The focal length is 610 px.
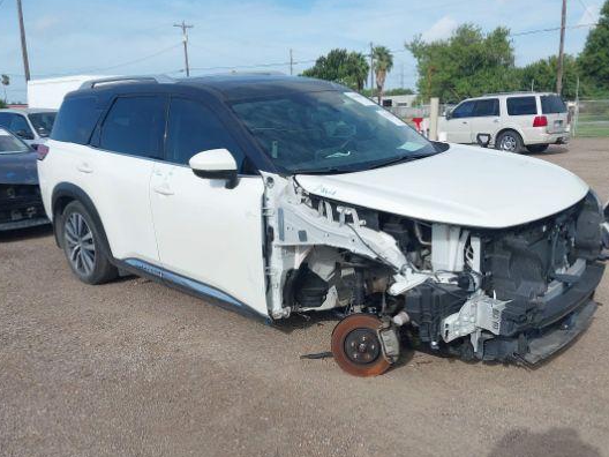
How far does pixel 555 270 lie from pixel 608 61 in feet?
192

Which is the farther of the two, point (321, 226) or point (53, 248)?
point (53, 248)

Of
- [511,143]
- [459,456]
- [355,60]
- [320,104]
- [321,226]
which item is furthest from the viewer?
[355,60]

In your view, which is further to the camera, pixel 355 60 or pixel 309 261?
pixel 355 60

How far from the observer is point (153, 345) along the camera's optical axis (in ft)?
14.9

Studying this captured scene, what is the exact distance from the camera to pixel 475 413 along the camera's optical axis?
11.2ft

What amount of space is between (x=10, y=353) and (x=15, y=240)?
4.24 metres

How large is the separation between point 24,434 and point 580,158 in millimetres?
17078

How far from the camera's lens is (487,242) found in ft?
10.9

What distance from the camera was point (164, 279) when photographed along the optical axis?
485 cm

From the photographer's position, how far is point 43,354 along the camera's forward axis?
448 cm

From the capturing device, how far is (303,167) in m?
3.97

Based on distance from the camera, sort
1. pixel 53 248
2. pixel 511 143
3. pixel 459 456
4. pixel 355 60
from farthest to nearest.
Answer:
pixel 355 60 > pixel 511 143 > pixel 53 248 > pixel 459 456

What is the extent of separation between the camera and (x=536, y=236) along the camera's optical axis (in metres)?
3.57

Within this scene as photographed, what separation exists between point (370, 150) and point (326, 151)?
0.37 meters

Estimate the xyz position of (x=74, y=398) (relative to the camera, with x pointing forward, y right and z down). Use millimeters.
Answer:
(3815, -1433, 1061)

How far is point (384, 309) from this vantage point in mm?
3864

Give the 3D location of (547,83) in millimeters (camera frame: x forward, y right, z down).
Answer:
(62556, 25279, -15069)

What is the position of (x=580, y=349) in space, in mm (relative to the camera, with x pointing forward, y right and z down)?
(4137, 1909, 833)

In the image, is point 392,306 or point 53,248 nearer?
point 392,306

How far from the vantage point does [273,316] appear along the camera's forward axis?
4.03 meters

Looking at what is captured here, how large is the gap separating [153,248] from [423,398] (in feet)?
7.96

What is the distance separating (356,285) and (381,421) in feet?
2.89
